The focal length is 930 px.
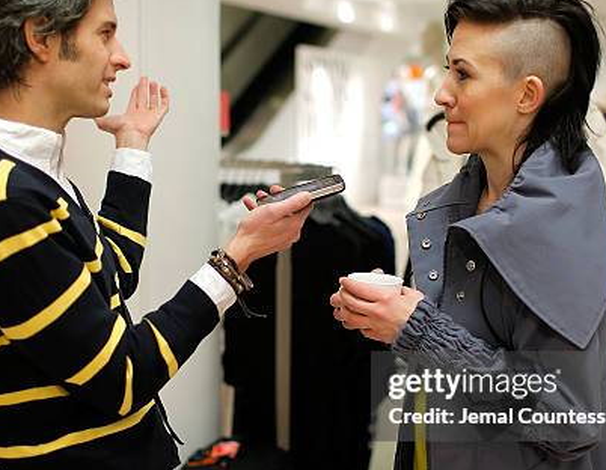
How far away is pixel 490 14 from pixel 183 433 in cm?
194

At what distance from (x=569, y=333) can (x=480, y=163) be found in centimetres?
41

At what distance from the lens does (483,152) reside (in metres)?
1.58

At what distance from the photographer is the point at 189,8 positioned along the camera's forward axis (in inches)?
113

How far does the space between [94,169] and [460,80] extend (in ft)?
5.07

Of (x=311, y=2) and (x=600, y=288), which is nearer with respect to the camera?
(x=600, y=288)

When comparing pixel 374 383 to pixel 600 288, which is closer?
pixel 600 288

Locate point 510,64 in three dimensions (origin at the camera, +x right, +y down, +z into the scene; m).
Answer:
(0.33, -0.27, 1.50)

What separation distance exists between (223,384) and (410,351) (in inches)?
78.2

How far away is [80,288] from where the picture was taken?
4.28 feet

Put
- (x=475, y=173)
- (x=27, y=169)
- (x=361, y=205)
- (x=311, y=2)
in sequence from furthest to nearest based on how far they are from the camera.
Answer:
(x=361, y=205) → (x=311, y=2) → (x=475, y=173) → (x=27, y=169)

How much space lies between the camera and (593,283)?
55.2 inches

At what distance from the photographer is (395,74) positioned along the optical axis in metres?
18.8

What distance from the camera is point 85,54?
143 cm

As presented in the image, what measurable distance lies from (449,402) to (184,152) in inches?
63.6

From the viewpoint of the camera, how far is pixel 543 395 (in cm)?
138

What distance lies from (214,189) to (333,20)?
1180 cm

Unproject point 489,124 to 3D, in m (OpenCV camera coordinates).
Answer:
(0.30, -0.18, 1.53)

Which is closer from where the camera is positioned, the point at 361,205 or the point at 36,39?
the point at 36,39

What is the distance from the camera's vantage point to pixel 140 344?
1.36 meters

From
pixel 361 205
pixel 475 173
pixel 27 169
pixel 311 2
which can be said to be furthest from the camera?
pixel 361 205

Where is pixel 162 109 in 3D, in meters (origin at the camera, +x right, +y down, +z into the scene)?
(-0.27, -0.24, 1.80)

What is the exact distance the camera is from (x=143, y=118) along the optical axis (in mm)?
1763
